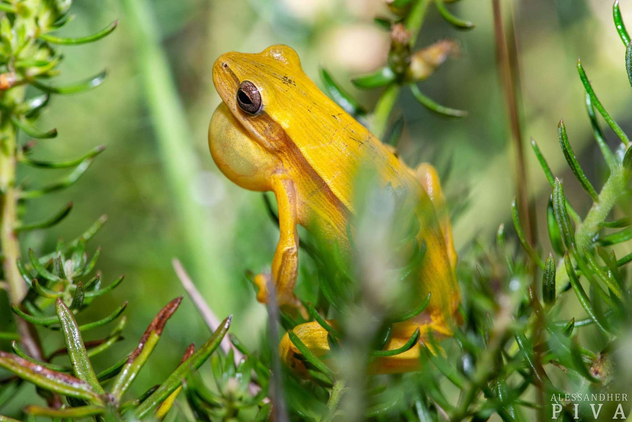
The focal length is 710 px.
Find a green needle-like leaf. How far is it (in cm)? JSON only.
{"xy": [143, 349], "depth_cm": 5.9}
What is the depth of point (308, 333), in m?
0.08
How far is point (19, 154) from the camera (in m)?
0.07
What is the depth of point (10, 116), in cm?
7.1
